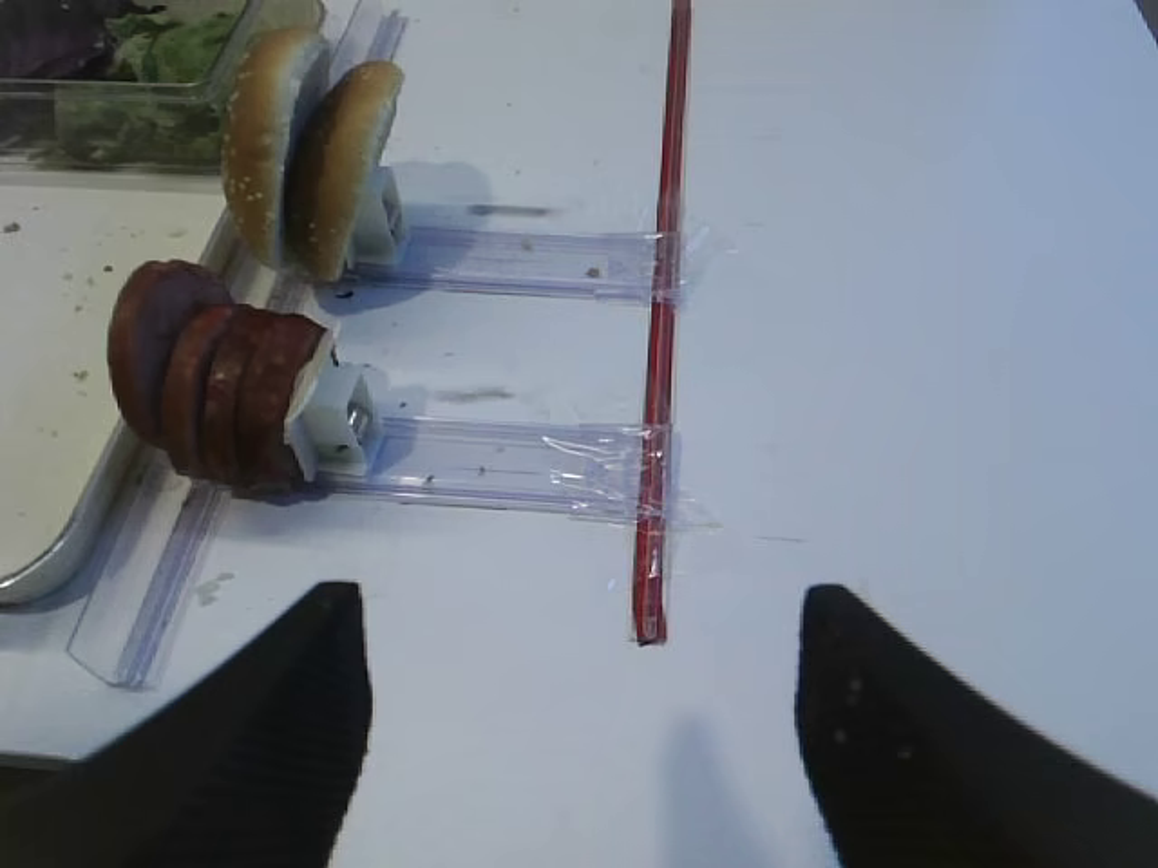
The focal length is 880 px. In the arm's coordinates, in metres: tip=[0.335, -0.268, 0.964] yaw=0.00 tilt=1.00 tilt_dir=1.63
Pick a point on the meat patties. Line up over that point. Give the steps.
Meat patties: at (207, 371)
Spot straight below the gripper: (633, 849)
Gap right in the image ~ -0.126 m
Gap up in the image ~ 0.128 m
Image right, in the arm's axes = (cos(yaw), sin(yaw)) = (cos(0.00), sin(0.00)) = (1.000, 0.000)
Image up, in the arm's axes = (-sin(yaw), cos(yaw)) = (0.000, 1.000)
Move = gap right * image right + gap up * image up = -0.126 * (1.000, 0.000) + 0.128 * (0.000, 1.000) = (-0.126, 0.128) m
New position = tip + move = (0.335, -0.268) + (-0.126, 0.128) = (0.209, -0.140) m
Length of the move = sqrt((-0.126)**2 + 0.128**2) = 0.180 m
Lined up already (within 0.02 m)? 0.180 >= 0.02, so no
